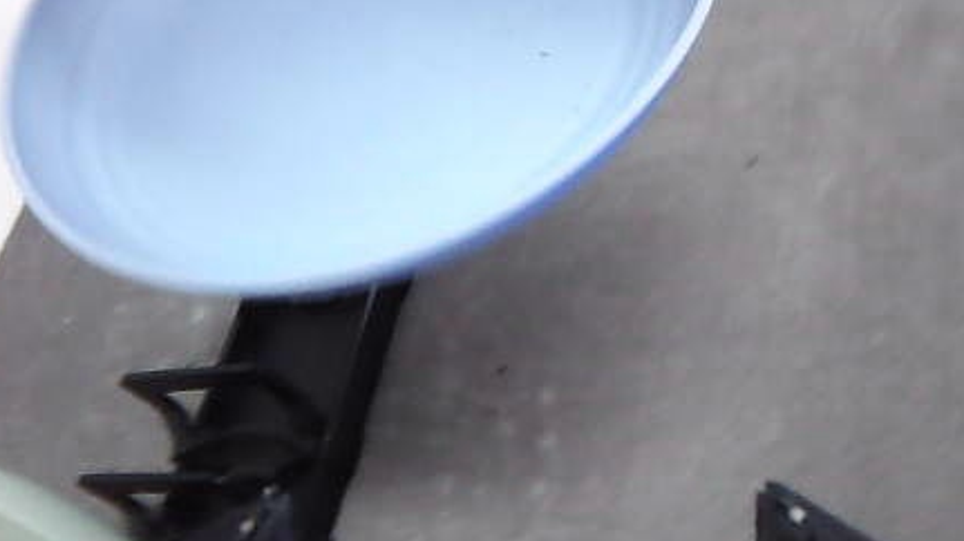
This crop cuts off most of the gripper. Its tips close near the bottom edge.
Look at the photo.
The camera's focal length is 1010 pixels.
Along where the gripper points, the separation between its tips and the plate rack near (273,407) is 14.9 inches.
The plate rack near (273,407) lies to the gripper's left.
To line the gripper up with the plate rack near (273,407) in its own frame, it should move 5.3 inches to the left and 6.5 inches down.
